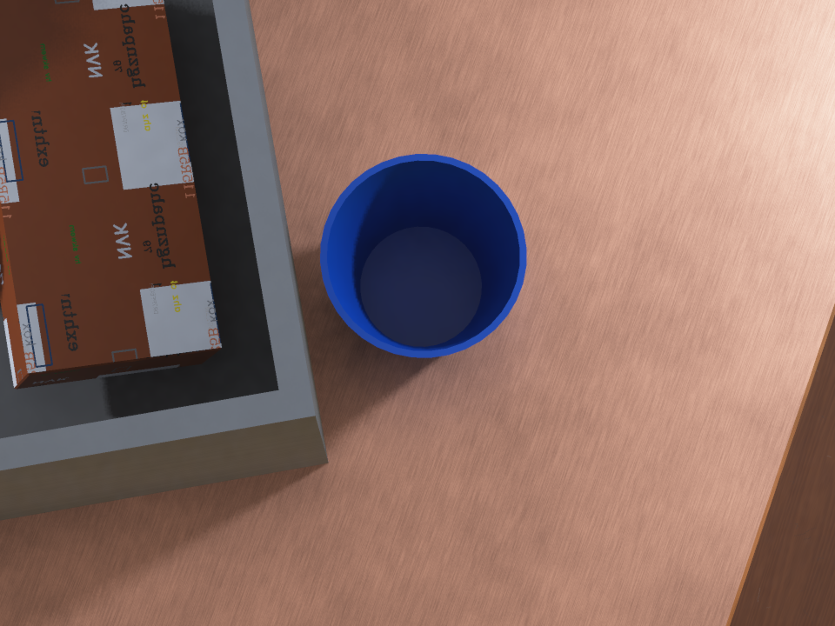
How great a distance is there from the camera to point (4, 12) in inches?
47.53

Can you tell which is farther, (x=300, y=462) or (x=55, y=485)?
(x=300, y=462)

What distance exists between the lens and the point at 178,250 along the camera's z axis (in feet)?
3.972

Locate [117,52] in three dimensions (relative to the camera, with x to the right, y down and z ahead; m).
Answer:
(-0.137, -0.119, 1.219)

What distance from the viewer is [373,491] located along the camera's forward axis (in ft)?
4.077

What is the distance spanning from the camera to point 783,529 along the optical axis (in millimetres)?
2076

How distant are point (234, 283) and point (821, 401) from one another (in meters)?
0.933

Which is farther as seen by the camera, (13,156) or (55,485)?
(13,156)

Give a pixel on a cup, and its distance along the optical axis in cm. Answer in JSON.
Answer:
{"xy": [423, 256], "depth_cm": 125.4}

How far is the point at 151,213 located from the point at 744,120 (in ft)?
0.936

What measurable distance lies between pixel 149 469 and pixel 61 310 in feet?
0.343

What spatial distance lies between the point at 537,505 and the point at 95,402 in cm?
21.1

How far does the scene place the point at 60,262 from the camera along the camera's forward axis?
1.194 meters

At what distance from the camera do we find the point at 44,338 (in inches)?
46.67

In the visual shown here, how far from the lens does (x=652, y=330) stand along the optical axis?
125.4 centimetres

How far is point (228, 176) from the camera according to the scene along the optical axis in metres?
1.259

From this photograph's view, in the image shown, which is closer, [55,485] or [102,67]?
[55,485]

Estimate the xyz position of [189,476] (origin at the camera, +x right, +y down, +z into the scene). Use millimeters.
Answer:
(-101, 72, 1184)
